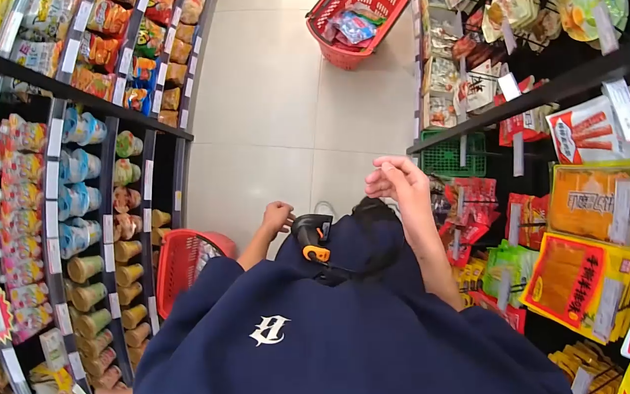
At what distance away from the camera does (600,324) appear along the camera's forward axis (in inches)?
11.50

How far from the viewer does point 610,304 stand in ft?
0.913

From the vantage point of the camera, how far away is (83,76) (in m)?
0.733

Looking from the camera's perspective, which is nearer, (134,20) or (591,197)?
(591,197)

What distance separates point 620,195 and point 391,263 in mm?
428

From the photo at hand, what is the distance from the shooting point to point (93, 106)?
2.678 ft

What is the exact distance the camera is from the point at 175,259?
1309mm

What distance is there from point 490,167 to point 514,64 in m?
0.507

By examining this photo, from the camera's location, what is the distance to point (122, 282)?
0.989 m

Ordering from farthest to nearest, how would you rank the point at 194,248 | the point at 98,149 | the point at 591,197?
1. the point at 194,248
2. the point at 98,149
3. the point at 591,197

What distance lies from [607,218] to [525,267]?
1.031ft

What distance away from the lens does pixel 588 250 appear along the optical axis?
0.419 m

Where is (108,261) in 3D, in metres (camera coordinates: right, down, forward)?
(-0.711, 0.228, 0.868)

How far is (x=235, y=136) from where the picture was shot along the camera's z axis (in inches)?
68.14

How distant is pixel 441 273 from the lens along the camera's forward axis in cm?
39.7

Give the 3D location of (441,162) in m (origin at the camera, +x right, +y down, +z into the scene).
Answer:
(0.604, -0.165, 1.386)

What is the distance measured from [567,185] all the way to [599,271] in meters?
0.216

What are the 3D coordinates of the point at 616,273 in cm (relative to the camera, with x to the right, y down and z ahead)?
(52.6, 14.9, 33.2)

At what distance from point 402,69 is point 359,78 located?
239 millimetres

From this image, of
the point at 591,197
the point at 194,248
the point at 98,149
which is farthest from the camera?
the point at 194,248

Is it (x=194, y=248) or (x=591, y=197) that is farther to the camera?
(x=194, y=248)

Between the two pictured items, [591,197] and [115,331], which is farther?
[115,331]

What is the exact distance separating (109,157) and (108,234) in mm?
258
